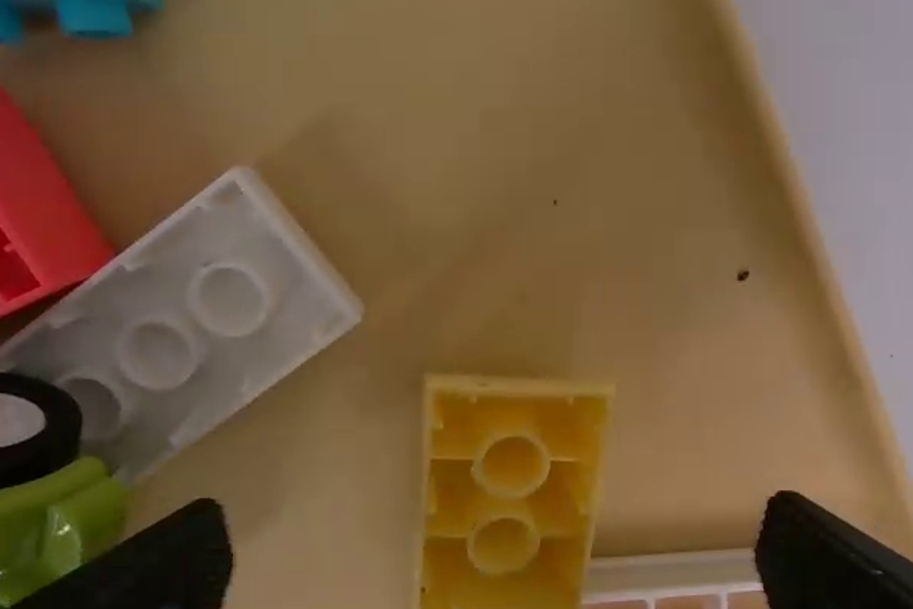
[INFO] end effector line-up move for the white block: 51mm to the left, 26mm up
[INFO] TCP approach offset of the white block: 22mm
